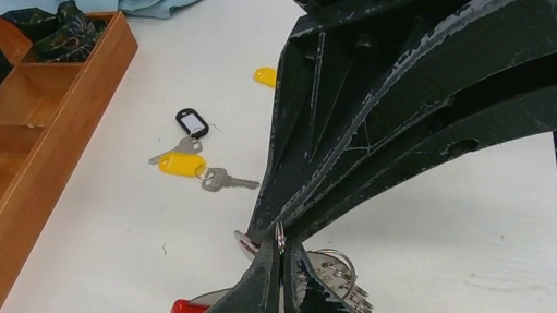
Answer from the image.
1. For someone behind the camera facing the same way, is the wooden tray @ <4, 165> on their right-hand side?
no
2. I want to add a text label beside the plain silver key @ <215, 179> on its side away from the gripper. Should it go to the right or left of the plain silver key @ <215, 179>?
left
